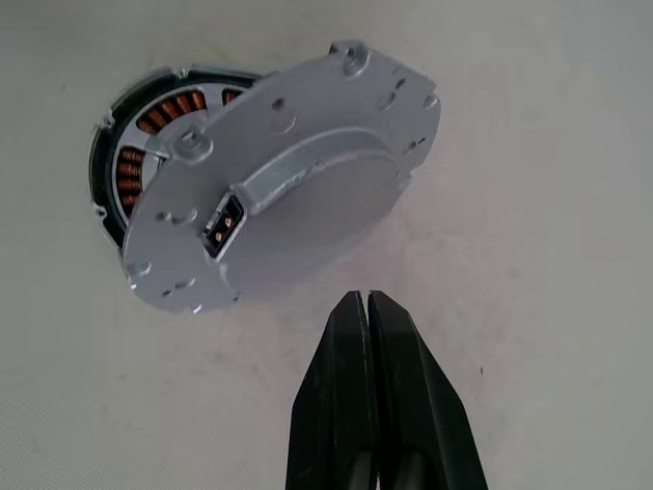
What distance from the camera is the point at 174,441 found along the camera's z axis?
148mm

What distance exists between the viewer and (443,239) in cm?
20.7

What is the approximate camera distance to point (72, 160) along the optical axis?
0.159m

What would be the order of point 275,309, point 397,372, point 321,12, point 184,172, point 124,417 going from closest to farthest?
point 397,372 → point 184,172 → point 124,417 → point 275,309 → point 321,12

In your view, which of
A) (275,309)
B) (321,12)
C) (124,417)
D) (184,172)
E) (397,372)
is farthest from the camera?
(321,12)

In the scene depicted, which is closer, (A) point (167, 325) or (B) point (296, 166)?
(B) point (296, 166)

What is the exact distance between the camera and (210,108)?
160 mm

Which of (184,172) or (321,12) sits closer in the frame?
(184,172)

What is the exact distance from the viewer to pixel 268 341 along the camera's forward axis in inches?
6.61

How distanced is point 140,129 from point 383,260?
11.7 cm

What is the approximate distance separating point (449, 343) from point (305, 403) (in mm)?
142

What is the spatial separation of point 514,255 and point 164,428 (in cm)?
18.6

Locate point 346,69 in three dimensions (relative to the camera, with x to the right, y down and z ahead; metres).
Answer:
(0.004, -0.036, 0.082)

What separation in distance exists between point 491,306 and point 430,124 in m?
0.124

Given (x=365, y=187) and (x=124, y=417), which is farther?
(x=124, y=417)

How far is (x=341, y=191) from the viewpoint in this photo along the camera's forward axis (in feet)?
0.338

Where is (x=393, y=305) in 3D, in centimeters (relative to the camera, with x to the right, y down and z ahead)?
(1.5, 1.3, 8.9)

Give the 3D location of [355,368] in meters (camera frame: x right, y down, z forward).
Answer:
(0.005, 0.021, 0.071)

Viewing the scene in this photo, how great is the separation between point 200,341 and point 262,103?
0.109 metres

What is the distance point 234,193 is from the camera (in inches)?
3.80

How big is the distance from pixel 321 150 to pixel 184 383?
108mm

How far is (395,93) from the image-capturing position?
0.103m

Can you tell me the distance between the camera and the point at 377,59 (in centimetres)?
8.7
